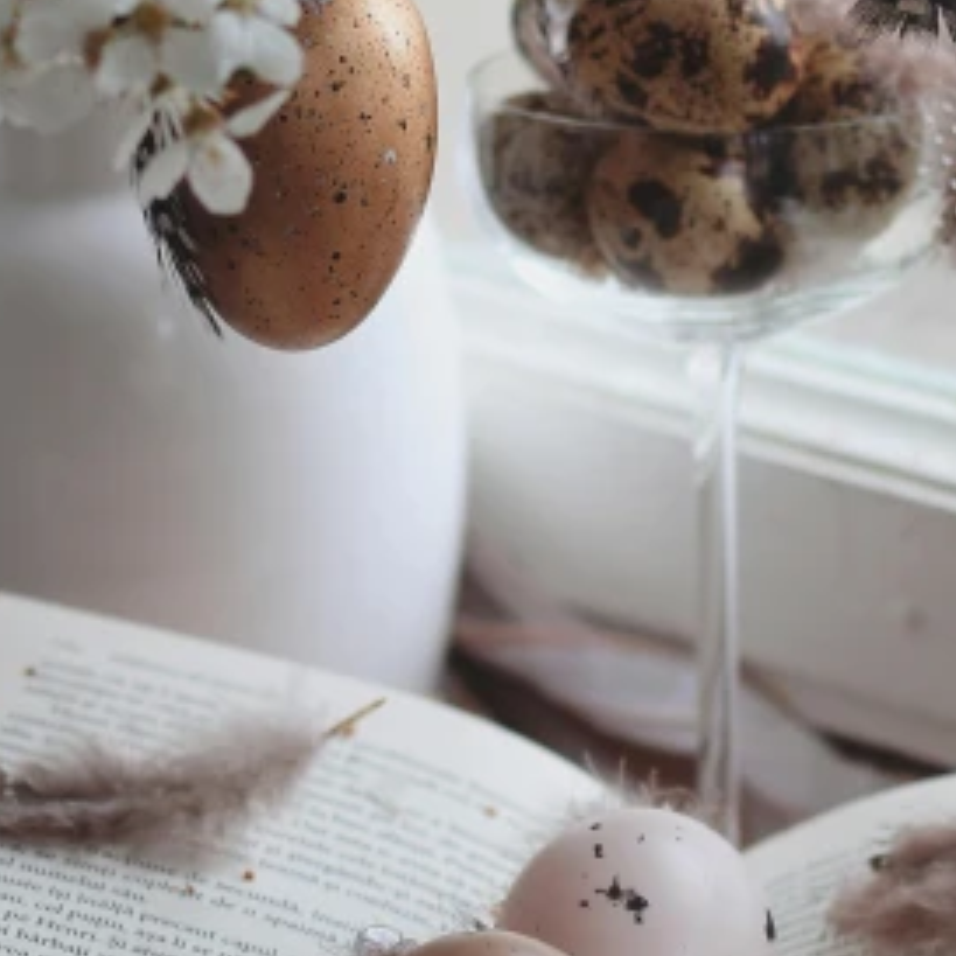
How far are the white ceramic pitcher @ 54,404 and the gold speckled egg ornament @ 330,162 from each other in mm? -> 168 mm
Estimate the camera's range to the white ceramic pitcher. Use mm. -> 671 mm
